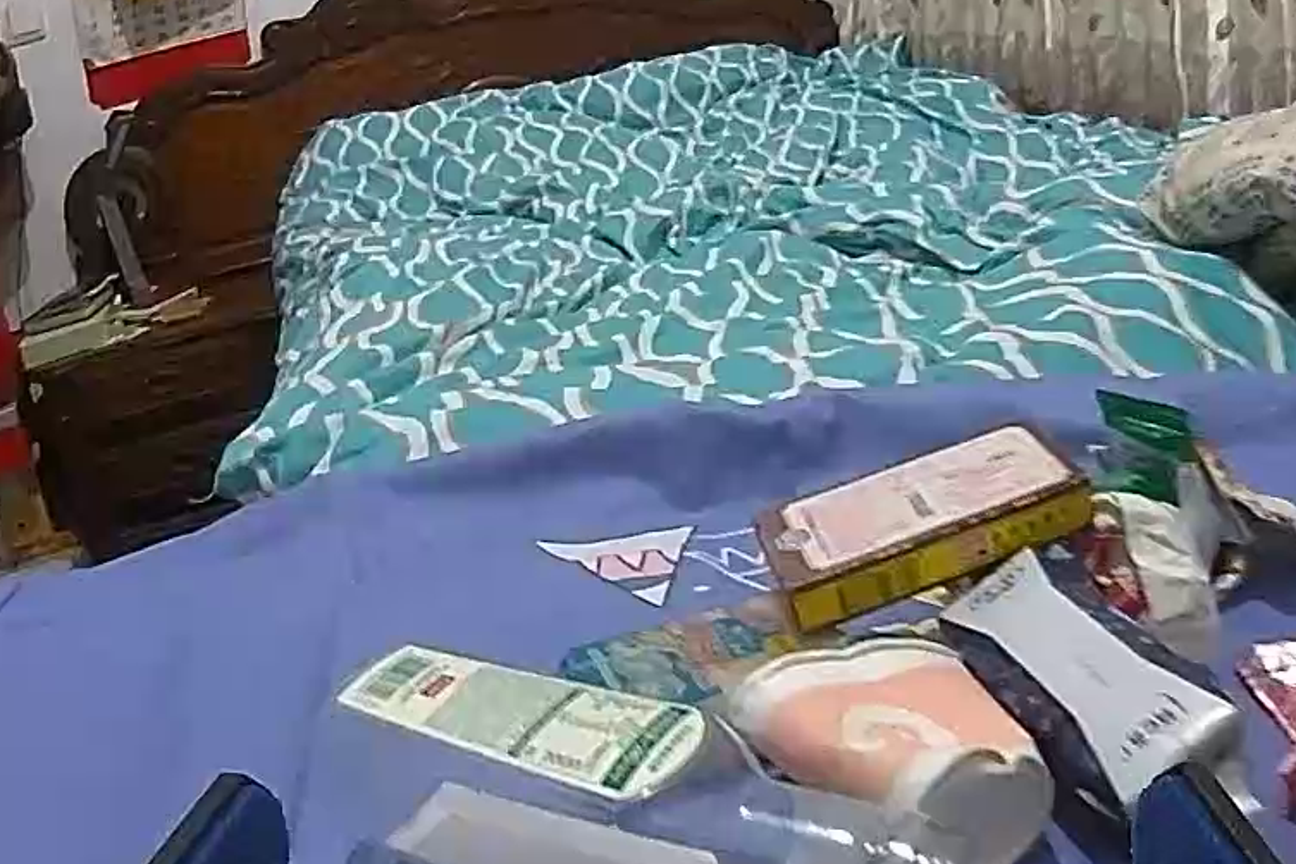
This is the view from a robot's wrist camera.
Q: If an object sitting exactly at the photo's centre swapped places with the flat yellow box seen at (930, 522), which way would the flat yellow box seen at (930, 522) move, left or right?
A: Left.
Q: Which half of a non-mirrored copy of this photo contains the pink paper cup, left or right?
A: Right.
